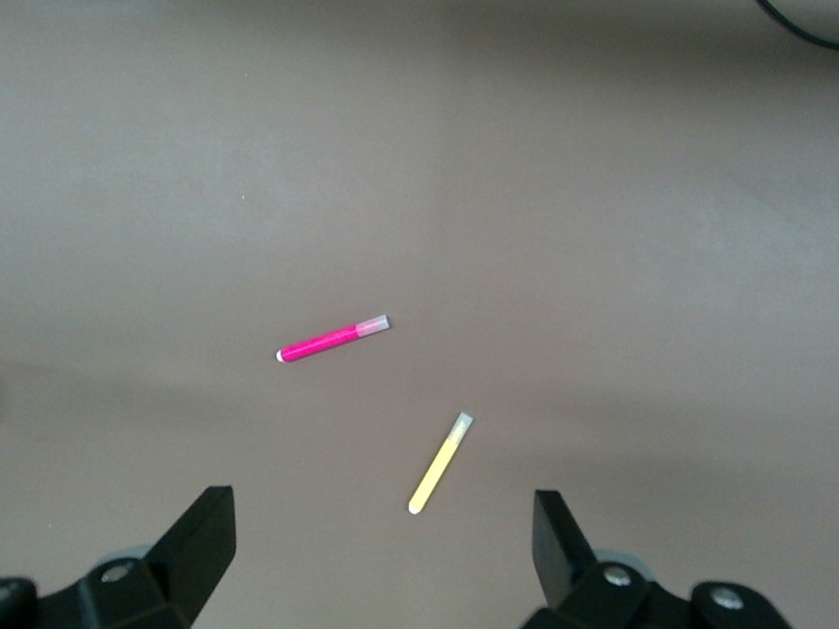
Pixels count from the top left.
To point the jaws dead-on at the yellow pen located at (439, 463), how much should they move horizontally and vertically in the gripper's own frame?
Right 3.4 cm; down 15.8 cm
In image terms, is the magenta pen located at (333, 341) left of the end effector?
Yes
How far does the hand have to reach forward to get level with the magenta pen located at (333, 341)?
~41.6 cm
